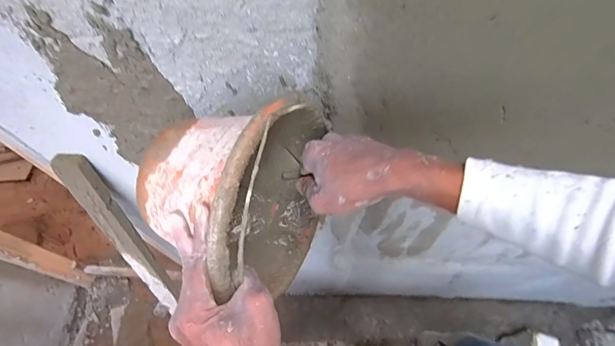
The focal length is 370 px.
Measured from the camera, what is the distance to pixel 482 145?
66.9 cm

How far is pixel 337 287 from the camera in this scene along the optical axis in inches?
81.32

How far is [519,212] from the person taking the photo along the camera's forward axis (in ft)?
1.02

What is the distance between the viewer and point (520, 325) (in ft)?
7.51

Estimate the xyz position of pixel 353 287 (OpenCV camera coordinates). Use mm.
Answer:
(259, 645, 2051)

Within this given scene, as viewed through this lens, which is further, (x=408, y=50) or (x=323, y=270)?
(x=323, y=270)

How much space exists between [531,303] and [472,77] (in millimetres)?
2259

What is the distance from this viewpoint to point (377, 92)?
1.929 ft

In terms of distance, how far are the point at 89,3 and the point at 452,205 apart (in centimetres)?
49.8

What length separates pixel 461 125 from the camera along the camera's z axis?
65.0cm

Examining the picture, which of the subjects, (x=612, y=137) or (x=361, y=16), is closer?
(x=361, y=16)

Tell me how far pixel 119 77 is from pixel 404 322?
227.8cm

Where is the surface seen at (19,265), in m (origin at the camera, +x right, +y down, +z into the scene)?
(-1.513, 0.484, 1.919)

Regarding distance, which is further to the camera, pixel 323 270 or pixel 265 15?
pixel 323 270

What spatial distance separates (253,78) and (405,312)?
85.77 inches

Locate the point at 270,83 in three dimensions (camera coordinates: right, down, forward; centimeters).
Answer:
(-6.0, -14.5, 58.8)

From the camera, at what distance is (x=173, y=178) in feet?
1.27

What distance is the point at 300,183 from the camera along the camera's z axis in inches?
17.79

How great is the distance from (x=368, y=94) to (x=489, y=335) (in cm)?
239.5

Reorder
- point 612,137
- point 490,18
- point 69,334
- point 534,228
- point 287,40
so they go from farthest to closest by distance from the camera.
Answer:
point 69,334, point 612,137, point 287,40, point 490,18, point 534,228

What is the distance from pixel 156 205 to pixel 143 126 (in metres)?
0.35

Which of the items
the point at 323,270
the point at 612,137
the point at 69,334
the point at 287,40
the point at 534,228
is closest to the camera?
the point at 534,228

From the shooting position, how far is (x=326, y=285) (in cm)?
207.0
